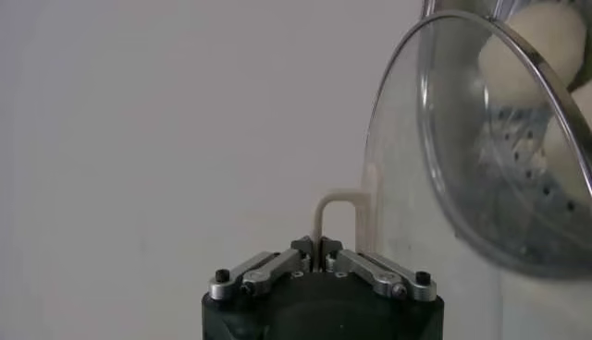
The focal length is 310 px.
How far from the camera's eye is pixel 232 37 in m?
0.492

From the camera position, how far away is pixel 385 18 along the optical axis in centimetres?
48.0

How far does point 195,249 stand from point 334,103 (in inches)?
13.55

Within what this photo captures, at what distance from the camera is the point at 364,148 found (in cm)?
49.8

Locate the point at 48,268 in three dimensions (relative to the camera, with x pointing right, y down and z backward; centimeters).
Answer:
(-45.7, 17.8, -55.2)

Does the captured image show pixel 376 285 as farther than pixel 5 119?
No

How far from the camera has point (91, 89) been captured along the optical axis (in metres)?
0.516

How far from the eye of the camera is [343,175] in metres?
0.502

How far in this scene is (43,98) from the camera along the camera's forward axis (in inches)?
20.64

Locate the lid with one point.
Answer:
(462, 165)

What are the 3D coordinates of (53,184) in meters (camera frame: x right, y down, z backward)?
(-0.438, 0.023, -0.539)

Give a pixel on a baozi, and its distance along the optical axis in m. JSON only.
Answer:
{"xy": [549, 35], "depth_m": 0.204}

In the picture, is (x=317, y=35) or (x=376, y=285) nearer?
(x=376, y=285)

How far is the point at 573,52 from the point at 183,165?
49.9 centimetres

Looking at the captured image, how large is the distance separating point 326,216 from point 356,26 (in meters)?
0.311

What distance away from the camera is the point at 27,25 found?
51.2 centimetres

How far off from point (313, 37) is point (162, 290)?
1.662 feet

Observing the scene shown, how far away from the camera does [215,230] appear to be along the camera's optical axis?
52.5cm

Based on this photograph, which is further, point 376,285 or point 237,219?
point 237,219
